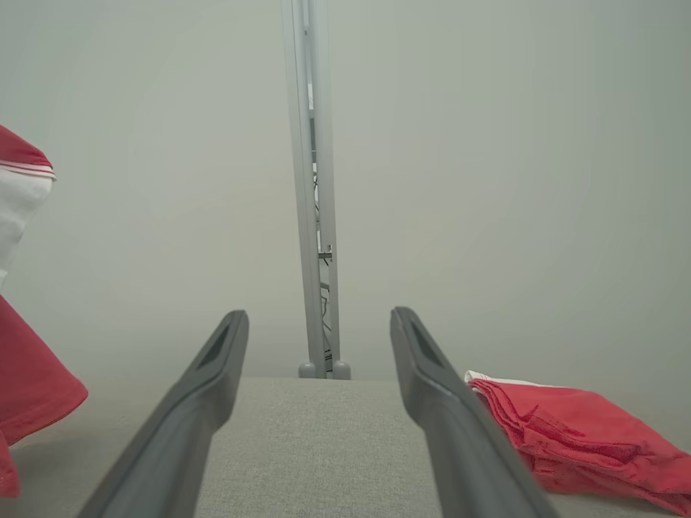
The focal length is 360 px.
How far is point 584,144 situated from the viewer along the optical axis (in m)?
0.643

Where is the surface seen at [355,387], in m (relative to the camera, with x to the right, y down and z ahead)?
(0.011, 0.170, 0.471)

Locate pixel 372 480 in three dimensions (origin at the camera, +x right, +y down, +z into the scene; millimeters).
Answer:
(22, 187, 301)

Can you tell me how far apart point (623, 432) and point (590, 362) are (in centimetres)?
47.8

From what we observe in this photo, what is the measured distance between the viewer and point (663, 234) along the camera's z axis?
2.189 feet

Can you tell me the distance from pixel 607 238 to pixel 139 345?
0.990 meters

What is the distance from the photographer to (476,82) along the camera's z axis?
0.632m

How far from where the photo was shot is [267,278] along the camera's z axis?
28.84 inches

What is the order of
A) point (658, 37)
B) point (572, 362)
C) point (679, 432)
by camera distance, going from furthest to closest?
point (572, 362)
point (658, 37)
point (679, 432)

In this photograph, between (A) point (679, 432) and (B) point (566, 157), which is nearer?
(A) point (679, 432)

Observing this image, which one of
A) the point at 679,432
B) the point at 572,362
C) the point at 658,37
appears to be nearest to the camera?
the point at 679,432

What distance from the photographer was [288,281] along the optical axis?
0.733 m

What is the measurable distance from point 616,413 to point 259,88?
0.694 metres

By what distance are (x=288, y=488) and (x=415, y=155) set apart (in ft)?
1.853

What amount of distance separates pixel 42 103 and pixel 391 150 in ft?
2.361

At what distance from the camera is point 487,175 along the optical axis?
0.668 meters

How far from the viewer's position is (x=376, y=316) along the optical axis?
0.750 m

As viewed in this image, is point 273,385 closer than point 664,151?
Yes

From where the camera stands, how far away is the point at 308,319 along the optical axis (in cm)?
75.5

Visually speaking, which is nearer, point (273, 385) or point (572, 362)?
point (273, 385)

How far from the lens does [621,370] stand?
733mm

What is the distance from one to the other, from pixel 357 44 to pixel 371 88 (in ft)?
0.262

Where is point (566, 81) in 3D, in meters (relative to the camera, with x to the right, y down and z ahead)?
(0.373, -0.300, 0.622)
